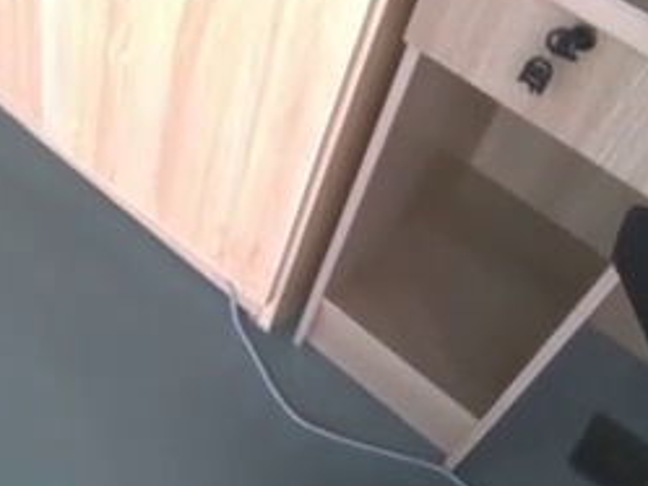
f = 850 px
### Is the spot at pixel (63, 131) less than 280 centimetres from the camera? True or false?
True.

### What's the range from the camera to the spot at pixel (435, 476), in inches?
Roughly 46.9 inches.

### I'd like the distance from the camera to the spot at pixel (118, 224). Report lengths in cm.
It's roughly 130.8 centimetres from the lens.

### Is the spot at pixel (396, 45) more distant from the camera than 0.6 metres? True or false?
True.

